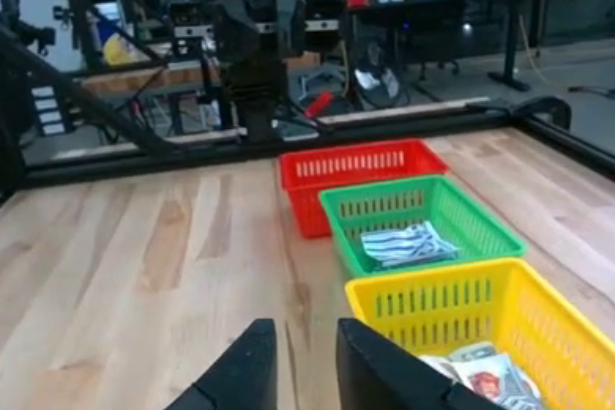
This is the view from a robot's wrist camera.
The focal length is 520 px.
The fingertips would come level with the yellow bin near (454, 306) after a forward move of 20.0 centimeters.
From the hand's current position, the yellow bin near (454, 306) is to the right.
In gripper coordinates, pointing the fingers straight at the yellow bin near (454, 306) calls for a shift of 10.7 centimeters right and 8.6 centimeters down.
